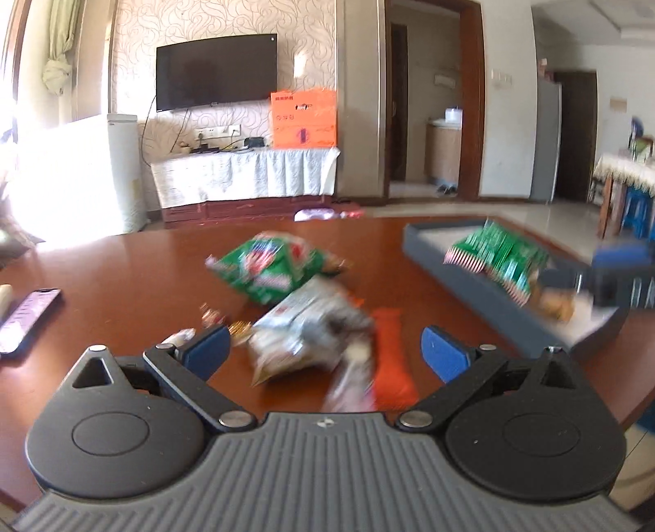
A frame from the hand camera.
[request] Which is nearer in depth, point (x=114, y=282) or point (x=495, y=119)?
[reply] Point (x=114, y=282)
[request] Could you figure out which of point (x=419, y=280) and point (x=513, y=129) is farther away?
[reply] Point (x=513, y=129)
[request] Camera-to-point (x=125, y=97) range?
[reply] 1.79 m
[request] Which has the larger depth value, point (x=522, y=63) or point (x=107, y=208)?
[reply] Point (x=522, y=63)
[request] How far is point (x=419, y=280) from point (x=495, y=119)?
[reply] 2.89 m
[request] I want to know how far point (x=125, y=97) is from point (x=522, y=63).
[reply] 3.73 m
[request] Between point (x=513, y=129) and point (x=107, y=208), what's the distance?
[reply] 3.55 m
